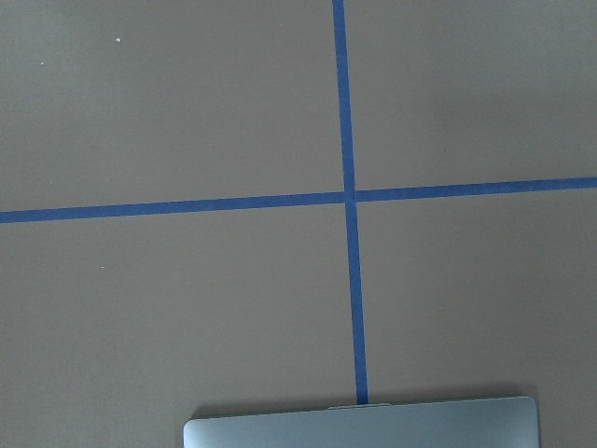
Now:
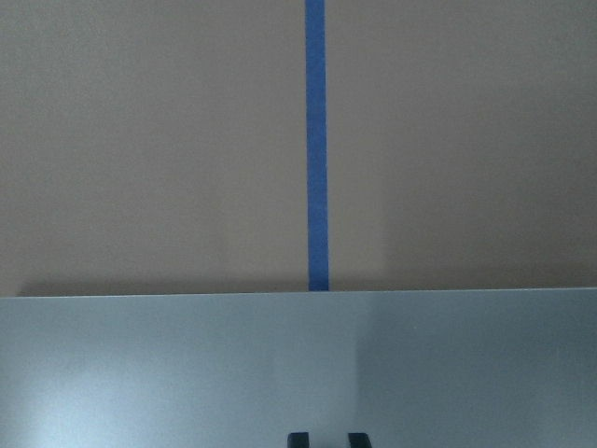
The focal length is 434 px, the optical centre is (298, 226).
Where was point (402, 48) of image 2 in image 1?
[404, 262]
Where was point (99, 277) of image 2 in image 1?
[238, 401]
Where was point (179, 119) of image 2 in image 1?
[278, 308]
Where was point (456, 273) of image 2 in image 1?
[437, 389]
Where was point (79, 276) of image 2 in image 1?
[227, 401]
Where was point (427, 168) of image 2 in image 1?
[420, 331]
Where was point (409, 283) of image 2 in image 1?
[412, 396]
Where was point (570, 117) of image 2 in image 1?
[499, 298]
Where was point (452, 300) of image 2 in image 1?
[436, 407]
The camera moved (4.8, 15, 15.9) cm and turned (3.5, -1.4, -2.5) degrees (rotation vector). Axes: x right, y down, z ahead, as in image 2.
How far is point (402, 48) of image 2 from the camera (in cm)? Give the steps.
Same point in image 1: (404, 262)
Lens distortion: small
Corrected for the turn = (404, 262) rotated by (-3.5, 1.4, 2.5) degrees = (414, 294)
Parallax in y = 294 - 48 = 246 px
Pixels from centre = 294 - 226 = 68 px
Depth = (focal length * move down - pixels from centre * move ahead) / parallax = (434 * 15 - 68 * 15.9) / 246 = (6510 - 1081.2) / 246 = 5428.8 / 246 = 22.1 cm
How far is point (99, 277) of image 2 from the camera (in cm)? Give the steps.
Same point in image 1: (238, 401)
Lens distortion: small
Corrected for the turn = (238, 401) rotated by (-3.5, 1.4, 2.5) degrees = (239, 429)
Parallax in y = 429 - 277 = 152 px
Pixels from centre = 429 - 226 = 203 px
Depth = (focal length * move down - pixels from centre * move ahead) / parallax = (434 * 15 - 203 * 15.9) / 152 = (6510 - 3227.7) / 152 = 3282.3 / 152 = 21.6 cm
